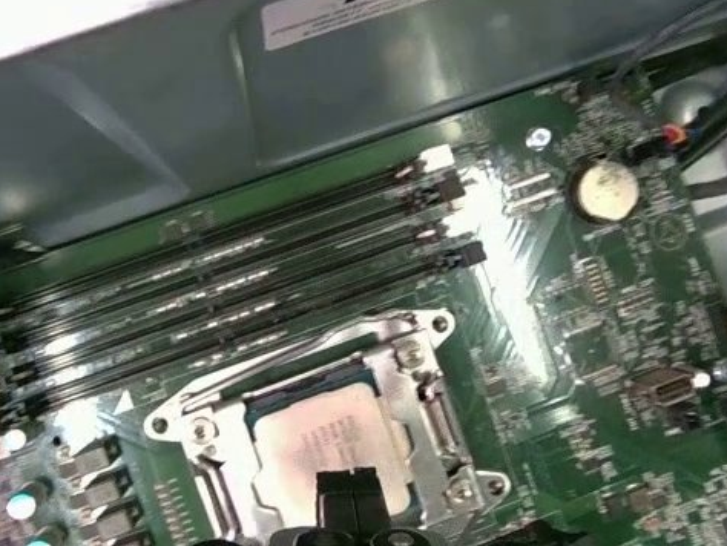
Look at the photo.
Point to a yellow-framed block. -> yellow-framed block not found
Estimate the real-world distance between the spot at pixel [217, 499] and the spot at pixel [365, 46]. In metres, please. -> 0.142
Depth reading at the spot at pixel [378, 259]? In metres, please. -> 0.195
